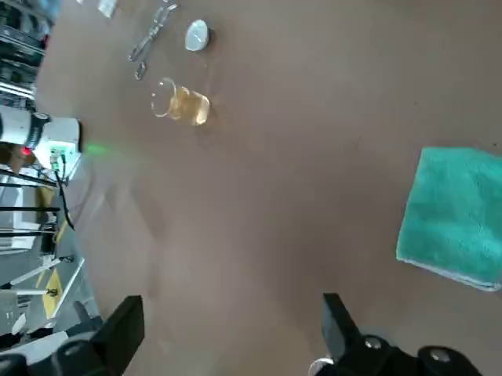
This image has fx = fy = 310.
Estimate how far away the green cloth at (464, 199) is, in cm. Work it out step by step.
Actual size ≈ 14.9 cm
Edge pixels: (445, 276), (477, 150)
Size in pixels = sqrt((477 - 445)^2 + (276 - 150)^2) = 130 px
Depth = focal length * actual size / size in pixels = 310 * 14.9 / 130 = 35.5 cm
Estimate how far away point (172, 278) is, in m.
0.686
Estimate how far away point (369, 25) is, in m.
0.448
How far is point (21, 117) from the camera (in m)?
0.934
